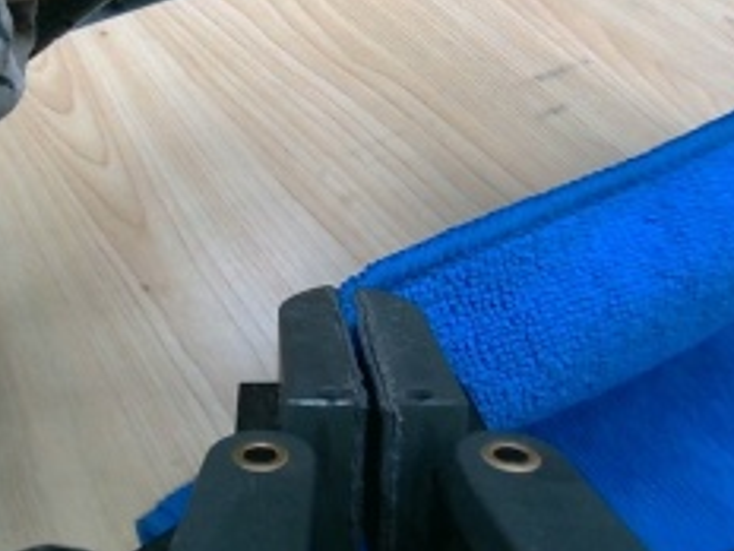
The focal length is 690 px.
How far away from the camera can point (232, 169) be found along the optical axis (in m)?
0.267

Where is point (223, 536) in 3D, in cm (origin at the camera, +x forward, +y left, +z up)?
(5.6, 1.2, -2.2)

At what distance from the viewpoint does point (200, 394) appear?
0.203m

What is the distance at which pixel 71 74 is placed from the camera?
299 mm

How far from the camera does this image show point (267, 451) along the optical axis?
6.9 cm

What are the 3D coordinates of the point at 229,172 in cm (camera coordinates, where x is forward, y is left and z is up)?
(26.5, 5.4, 4.0)

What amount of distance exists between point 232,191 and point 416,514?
0.199 m

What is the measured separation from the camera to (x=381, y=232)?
250 mm

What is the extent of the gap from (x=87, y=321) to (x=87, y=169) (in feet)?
0.246

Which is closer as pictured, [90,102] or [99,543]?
[99,543]

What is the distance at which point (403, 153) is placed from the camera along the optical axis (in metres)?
0.277

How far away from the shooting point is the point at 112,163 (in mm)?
264

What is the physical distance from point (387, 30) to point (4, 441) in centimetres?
24.8

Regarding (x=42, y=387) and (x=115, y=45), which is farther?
(x=115, y=45)

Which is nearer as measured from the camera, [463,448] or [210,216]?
[463,448]

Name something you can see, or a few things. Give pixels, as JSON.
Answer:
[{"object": "cloth", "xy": [694, 254]}]

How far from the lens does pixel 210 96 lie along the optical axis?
295 millimetres

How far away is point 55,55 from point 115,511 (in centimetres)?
22.5
